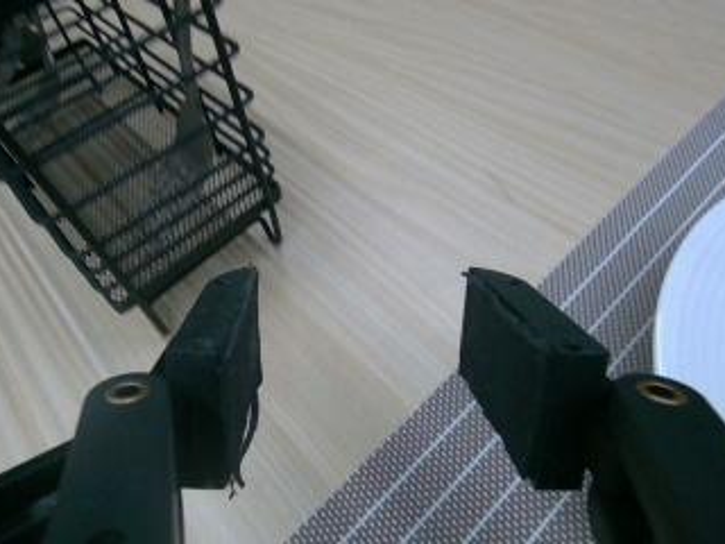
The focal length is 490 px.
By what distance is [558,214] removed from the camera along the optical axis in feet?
0.73

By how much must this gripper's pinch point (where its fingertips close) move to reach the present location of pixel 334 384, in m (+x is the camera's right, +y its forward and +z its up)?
(-0.009, 0.069, -0.035)

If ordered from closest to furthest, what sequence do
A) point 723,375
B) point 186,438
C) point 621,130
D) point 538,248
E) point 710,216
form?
point 186,438, point 723,375, point 710,216, point 538,248, point 621,130

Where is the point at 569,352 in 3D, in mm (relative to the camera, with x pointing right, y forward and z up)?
(29, 71, -11)

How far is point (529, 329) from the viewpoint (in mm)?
79

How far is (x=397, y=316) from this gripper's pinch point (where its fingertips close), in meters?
0.09

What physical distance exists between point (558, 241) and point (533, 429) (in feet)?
0.50

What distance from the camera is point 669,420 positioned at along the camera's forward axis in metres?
0.07

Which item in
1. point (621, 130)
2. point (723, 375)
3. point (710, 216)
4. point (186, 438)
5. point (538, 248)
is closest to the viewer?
point (186, 438)

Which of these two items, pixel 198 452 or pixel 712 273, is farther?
pixel 712 273

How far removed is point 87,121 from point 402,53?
0.20 m

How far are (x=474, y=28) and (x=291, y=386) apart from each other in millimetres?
253

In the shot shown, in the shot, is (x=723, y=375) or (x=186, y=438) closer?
(x=186, y=438)

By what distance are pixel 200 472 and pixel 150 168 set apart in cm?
21.9

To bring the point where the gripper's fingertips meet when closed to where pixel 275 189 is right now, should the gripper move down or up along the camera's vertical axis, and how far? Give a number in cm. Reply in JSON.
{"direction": "up", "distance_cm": 4.0}

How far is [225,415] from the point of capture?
0.227ft

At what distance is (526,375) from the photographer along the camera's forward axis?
77 millimetres

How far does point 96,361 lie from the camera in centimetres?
19.2

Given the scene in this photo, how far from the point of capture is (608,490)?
7.0 cm

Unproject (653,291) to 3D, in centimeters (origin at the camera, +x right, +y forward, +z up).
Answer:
(11.0, 19.8, -0.7)

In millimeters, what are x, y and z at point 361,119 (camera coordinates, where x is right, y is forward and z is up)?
(-1, 269, 83)

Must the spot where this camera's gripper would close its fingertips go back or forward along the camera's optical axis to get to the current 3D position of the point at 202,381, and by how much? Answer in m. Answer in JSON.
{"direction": "back", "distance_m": 0.045}

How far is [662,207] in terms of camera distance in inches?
8.70

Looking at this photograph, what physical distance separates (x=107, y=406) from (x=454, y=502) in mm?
127

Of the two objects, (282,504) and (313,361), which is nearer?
(282,504)

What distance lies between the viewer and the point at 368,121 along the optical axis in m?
0.27

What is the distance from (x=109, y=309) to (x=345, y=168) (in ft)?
0.42
